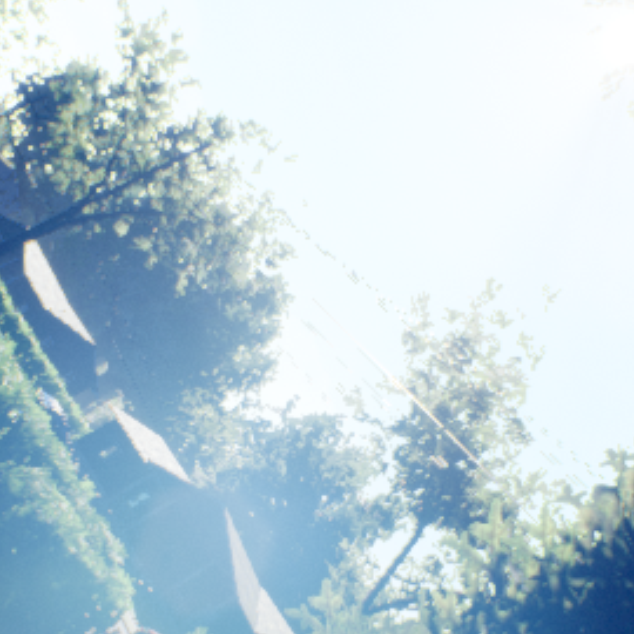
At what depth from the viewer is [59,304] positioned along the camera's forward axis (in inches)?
2805

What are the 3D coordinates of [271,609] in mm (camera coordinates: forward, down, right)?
(46241, 19171, -2989)

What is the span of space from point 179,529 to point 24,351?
21911 millimetres

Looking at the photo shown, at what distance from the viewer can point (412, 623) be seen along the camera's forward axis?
10.4 m

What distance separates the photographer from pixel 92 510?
14.5 metres

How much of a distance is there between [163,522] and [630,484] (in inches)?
1590

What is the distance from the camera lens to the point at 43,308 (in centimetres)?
6868

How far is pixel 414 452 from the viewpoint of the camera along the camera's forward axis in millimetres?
30547

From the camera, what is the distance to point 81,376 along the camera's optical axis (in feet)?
241

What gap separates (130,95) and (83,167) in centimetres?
570

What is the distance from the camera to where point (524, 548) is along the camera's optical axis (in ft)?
36.3

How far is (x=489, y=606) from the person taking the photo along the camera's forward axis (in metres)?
9.73

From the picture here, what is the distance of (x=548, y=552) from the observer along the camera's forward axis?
11124 millimetres

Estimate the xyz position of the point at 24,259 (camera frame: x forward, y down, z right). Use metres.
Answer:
(64.97, -4.31, -24.96)

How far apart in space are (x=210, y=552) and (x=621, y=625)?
109ft

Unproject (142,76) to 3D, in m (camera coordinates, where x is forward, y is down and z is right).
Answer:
(51.05, -14.80, -11.29)
